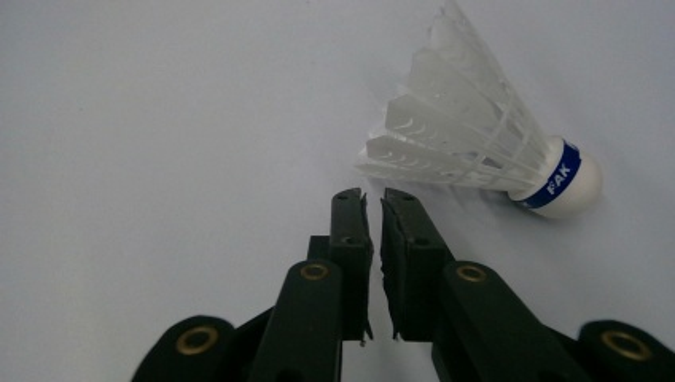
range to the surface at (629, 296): 113 mm
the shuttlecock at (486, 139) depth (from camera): 105 mm
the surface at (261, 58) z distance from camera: 169 mm
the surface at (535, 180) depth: 114 mm
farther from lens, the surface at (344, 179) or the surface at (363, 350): the surface at (344, 179)
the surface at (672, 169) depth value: 128 mm
